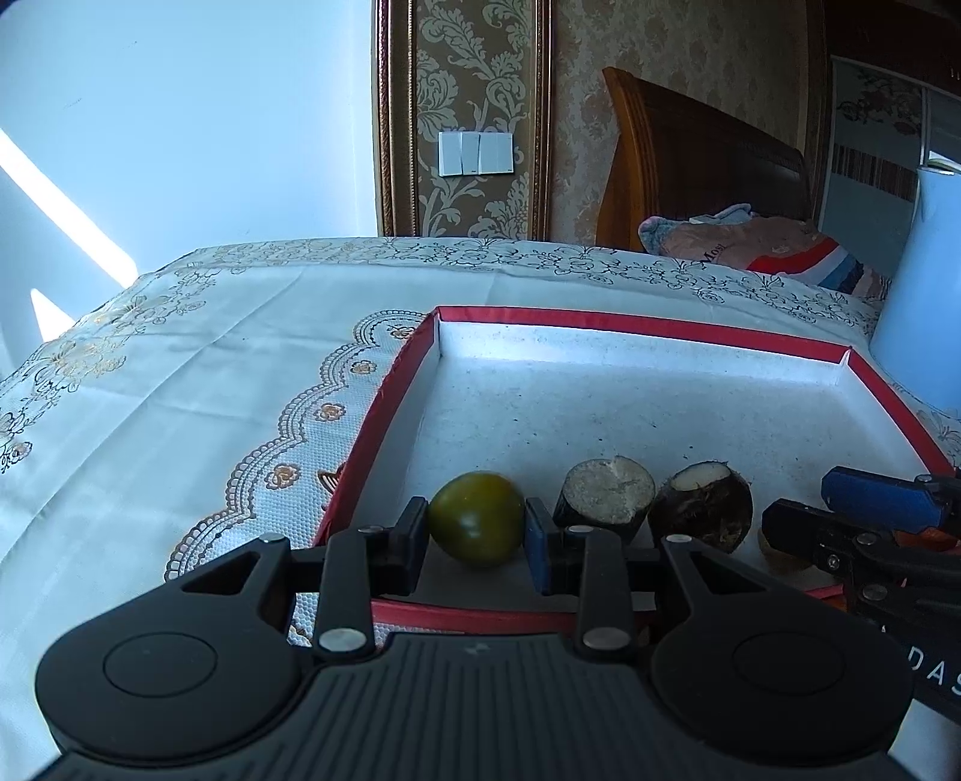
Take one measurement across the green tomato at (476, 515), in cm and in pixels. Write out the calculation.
Real size ≈ 3.2 cm
Opposite edges: (473, 567), (479, 471)
Size in pixels = √((479 − 473)² + (567 − 471)²) = 96 px
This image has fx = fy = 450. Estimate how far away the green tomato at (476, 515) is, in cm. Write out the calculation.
Distance = focal length × real size ÷ size in pixels = 450 × 3.2 ÷ 96 = 15.0 cm
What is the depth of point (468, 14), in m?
0.629
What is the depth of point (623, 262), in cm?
49.1
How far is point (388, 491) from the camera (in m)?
0.185
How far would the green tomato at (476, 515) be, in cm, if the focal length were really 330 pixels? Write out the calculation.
Distance = focal length × real size ÷ size in pixels = 330 × 3.2 ÷ 96 = 11.0 cm
